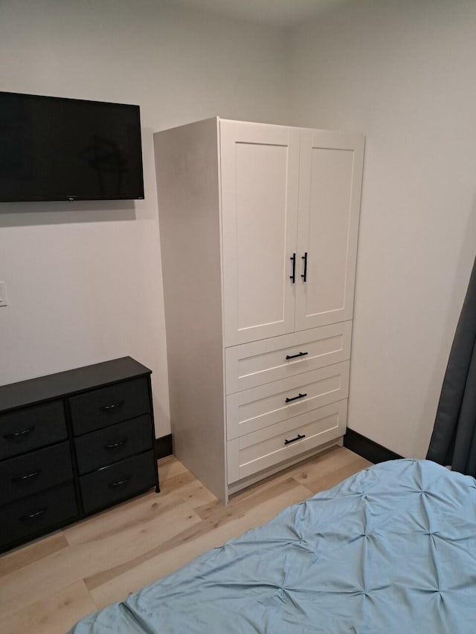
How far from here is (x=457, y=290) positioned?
2.21 metres

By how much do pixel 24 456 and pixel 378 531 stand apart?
5.09 feet

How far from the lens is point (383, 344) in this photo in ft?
8.62

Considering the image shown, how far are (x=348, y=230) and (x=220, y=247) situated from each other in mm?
880

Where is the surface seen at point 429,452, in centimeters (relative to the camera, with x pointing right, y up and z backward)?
(96, -68, -226)

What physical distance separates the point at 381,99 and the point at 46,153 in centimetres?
171

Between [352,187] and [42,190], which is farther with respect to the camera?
[352,187]

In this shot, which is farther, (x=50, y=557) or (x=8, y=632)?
(x=50, y=557)

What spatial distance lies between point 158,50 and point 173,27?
0.15 m

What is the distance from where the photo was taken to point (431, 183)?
2.24m

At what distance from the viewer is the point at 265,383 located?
96.2 inches

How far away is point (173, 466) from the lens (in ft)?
9.25

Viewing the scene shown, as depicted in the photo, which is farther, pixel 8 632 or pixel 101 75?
pixel 101 75

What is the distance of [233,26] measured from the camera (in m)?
2.62

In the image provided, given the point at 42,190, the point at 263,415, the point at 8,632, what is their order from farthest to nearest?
the point at 263,415 > the point at 42,190 > the point at 8,632

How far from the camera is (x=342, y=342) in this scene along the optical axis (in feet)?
9.10

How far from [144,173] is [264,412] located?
4.85 feet

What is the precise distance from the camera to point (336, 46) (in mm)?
2564

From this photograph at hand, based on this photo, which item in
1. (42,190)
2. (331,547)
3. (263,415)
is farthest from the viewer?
(263,415)

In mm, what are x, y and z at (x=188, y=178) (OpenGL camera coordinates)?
(-246, 687, -2240)

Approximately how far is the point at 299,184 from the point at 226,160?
0.46 metres

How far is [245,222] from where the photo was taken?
7.06 feet

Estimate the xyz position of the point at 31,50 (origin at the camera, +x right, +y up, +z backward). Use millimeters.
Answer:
(-940, 1212, -2053)
